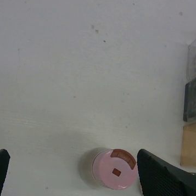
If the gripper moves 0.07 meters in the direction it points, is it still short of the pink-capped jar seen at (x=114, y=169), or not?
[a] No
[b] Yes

[a] No

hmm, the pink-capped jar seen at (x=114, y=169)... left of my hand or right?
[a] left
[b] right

[b] right

